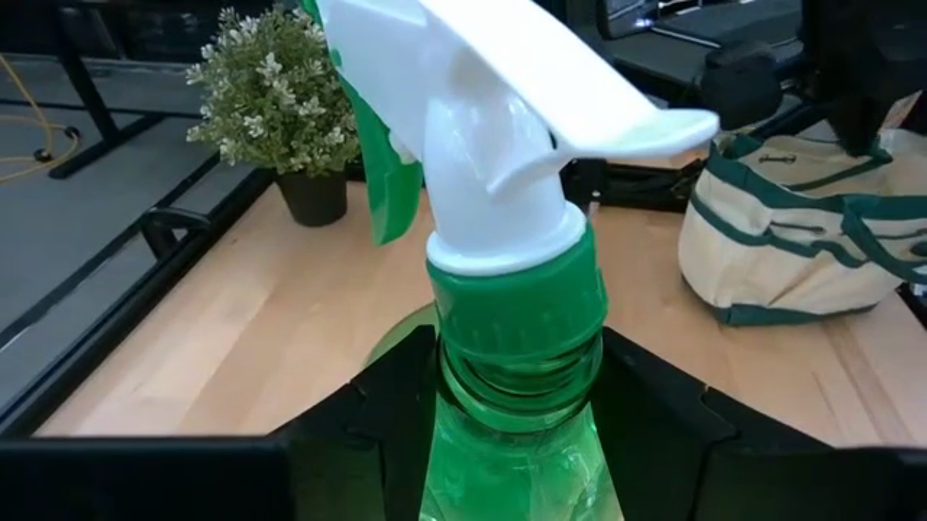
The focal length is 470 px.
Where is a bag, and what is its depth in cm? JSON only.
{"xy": [803, 239], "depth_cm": 35.9}
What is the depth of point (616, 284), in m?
0.480
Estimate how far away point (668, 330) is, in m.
0.433
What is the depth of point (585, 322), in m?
0.083
